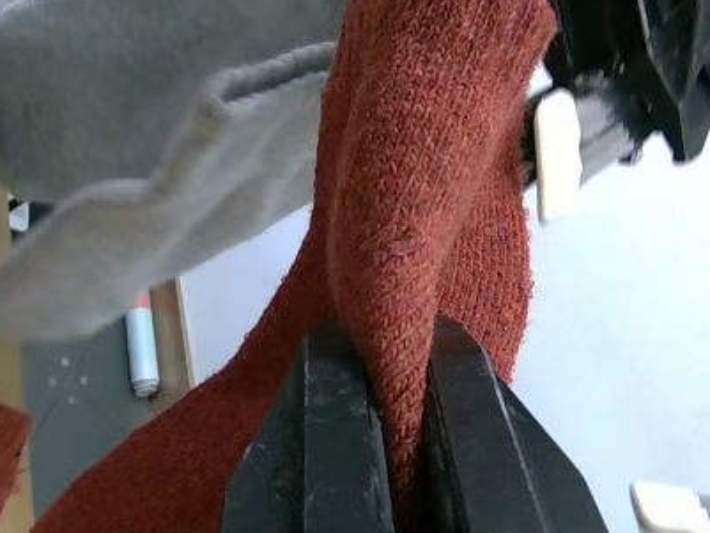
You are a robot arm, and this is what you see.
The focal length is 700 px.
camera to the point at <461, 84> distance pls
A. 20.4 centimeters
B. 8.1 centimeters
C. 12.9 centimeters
B. 8.1 centimeters

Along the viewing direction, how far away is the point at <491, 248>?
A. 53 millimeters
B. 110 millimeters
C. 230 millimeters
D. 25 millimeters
B. 110 millimeters

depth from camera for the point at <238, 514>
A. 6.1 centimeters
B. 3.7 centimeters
A. 6.1 centimeters

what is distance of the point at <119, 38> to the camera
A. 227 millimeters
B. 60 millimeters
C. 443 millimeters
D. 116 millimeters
A. 227 millimeters

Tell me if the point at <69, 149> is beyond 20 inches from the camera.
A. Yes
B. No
B. No

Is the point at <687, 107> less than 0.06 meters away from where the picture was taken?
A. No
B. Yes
A. No

